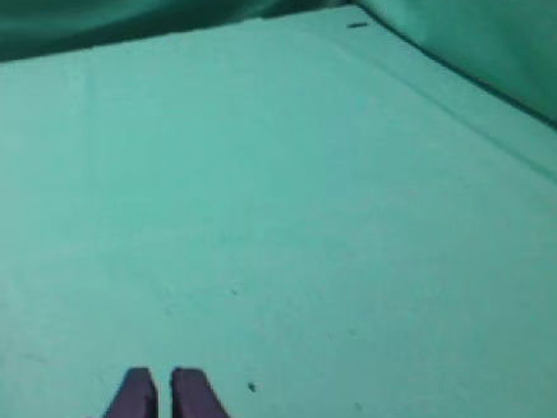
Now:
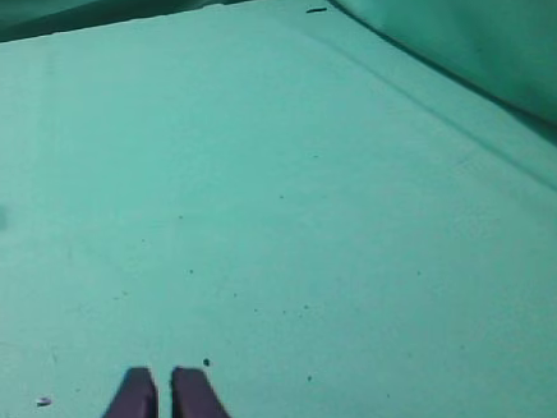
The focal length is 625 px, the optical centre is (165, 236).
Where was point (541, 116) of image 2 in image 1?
out of view
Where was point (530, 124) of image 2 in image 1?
out of view
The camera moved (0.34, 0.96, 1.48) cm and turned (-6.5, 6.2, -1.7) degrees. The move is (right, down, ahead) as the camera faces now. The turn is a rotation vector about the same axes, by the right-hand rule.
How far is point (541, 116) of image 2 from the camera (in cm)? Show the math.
In image 1: out of view, so can't triangulate
Depth ≈ 40.3 cm
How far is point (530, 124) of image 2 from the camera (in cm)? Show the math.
In image 1: out of view, so can't triangulate
Depth ≈ 40.7 cm
